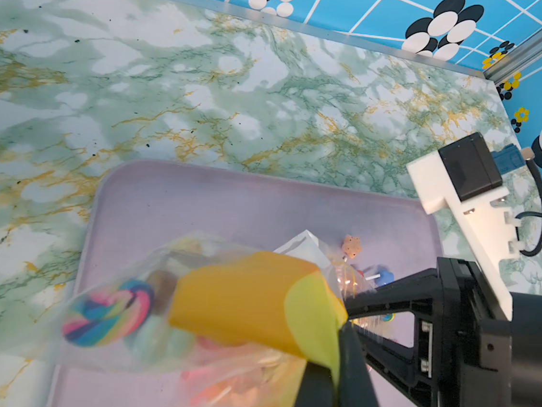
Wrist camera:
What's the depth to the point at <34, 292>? 27cm.
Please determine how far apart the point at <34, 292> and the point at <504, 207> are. 31cm.
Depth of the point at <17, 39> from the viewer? 30cm.
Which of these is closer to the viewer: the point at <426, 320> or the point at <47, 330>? The point at <426, 320>.
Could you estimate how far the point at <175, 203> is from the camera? 31cm.
